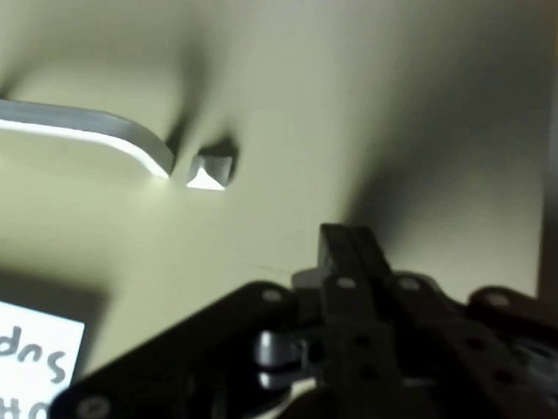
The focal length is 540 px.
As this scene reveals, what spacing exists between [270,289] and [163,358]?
1.24 inches

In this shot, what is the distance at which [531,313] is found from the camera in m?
0.119

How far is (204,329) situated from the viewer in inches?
4.20

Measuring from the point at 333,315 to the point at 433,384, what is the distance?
0.072 ft

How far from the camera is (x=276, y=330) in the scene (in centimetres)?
11.7

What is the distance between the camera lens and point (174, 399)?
8.9cm

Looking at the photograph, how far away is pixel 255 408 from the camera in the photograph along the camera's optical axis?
4.67 inches

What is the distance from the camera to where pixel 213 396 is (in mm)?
105

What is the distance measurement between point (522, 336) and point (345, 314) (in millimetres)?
37

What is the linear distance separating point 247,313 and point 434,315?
0.038 meters

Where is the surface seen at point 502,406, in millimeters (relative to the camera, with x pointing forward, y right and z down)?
(82, 33, 29)

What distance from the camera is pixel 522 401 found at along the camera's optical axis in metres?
0.083

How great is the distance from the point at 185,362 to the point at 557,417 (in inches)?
2.31

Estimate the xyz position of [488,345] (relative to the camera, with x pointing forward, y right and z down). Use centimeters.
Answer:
(9.9, 3.7, 2.4)

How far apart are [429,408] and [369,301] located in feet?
0.115

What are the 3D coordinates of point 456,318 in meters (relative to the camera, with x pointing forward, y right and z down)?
(0.111, 0.035, 0.022)

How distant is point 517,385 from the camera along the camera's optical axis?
8.8cm

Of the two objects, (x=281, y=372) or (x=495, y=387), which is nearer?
(x=495, y=387)

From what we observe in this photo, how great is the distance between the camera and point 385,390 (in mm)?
85
